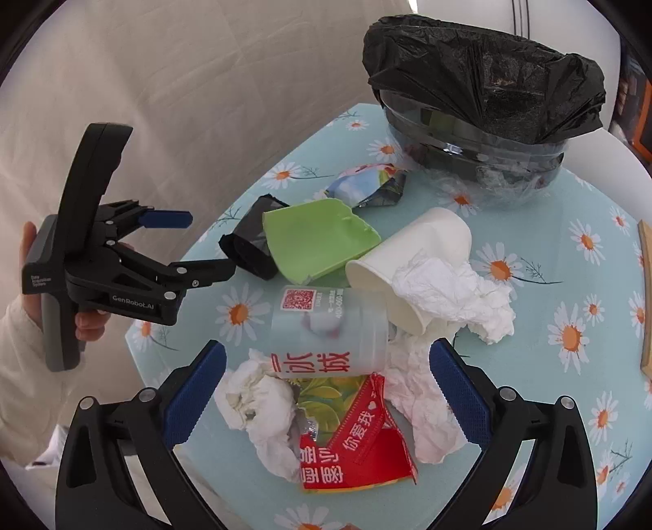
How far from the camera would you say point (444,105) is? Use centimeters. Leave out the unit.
14.6
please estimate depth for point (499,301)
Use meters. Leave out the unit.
0.144
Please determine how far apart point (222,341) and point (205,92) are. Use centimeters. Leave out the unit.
47.7
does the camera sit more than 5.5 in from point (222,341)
Yes
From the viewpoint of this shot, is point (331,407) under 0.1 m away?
No
